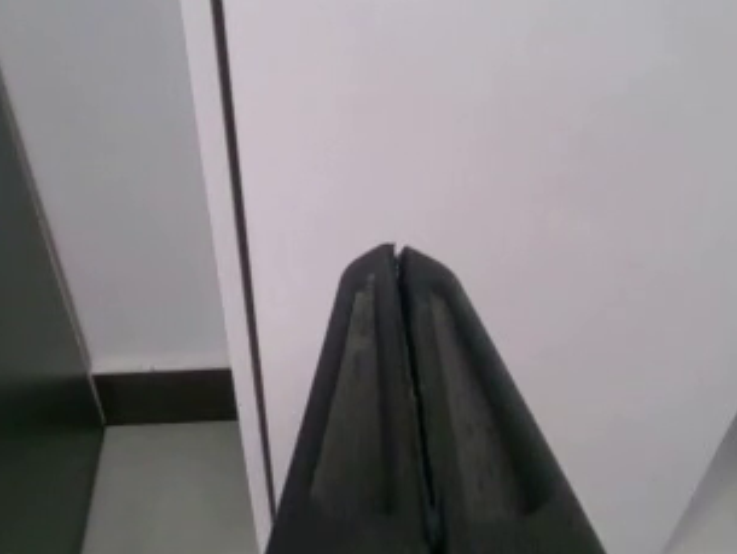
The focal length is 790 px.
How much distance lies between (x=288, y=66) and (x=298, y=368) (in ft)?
0.490

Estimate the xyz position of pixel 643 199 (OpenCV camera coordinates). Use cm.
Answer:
(11.0, -3.1, 32.4)

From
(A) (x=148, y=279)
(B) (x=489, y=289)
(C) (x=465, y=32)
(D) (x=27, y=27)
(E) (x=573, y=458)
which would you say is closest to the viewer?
(C) (x=465, y=32)

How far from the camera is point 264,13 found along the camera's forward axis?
0.841 feet

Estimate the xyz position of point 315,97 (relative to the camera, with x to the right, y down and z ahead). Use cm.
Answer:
(-1.9, -6.2, 27.8)

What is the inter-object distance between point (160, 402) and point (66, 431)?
0.396 feet

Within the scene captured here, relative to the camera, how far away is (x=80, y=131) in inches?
23.28

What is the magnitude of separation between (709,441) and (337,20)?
12.48 inches

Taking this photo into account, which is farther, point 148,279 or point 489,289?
point 148,279

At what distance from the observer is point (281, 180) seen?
29.9 cm

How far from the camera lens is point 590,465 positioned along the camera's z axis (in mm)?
442

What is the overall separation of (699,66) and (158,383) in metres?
0.601

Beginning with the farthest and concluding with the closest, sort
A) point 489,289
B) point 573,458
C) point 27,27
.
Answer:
point 27,27 > point 573,458 > point 489,289

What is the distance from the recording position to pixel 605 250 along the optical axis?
339 mm

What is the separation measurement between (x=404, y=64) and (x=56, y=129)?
0.401 metres

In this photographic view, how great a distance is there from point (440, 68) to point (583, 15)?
0.050 meters

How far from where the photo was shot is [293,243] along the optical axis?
0.319 m

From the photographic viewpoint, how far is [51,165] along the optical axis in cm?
60.7

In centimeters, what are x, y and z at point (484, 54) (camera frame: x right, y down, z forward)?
(3.9, -7.6, 27.5)

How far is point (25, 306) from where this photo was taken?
1.930ft

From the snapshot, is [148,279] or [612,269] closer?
[612,269]

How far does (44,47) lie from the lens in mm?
548
